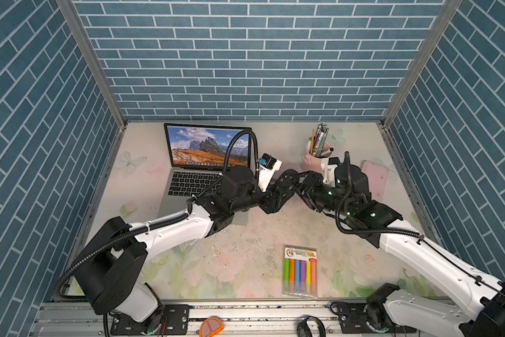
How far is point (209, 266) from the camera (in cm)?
84.9
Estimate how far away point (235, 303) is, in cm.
79.2
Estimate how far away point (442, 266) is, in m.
0.475
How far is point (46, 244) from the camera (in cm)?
79.5
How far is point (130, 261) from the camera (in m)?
0.429
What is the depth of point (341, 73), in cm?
108.7
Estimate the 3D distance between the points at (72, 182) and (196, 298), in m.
0.549
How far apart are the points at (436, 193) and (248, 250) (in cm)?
68.2
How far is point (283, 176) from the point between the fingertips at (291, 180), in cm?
2.6
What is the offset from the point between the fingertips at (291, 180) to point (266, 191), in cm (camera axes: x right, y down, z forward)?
-7.8, 1.6, -8.1
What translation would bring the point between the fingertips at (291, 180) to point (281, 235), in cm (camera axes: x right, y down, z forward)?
-1.2, 19.3, 11.4
